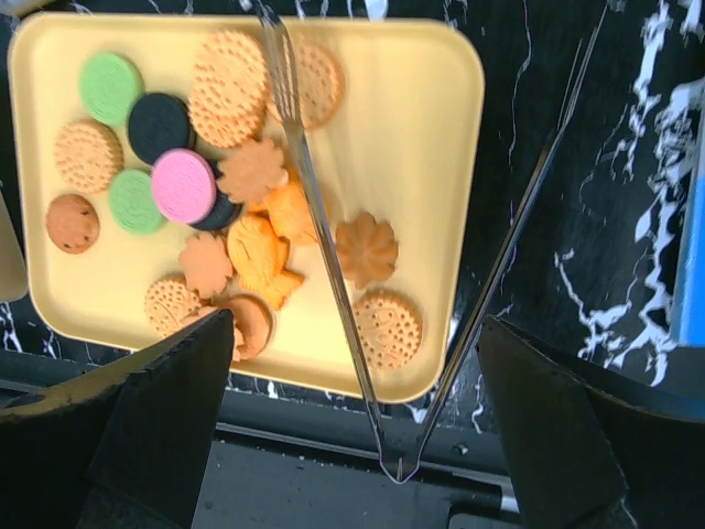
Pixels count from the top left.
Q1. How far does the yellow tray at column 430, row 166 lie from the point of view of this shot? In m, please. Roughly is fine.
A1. 0.25 m

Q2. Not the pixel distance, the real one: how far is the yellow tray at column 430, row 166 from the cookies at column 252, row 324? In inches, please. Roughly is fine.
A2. 6 in

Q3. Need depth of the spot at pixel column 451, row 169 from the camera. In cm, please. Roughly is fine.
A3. 25 cm

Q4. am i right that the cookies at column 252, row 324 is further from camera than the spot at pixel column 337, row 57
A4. yes

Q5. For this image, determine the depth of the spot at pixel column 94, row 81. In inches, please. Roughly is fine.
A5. 11 in

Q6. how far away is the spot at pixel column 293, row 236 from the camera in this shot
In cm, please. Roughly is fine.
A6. 26 cm

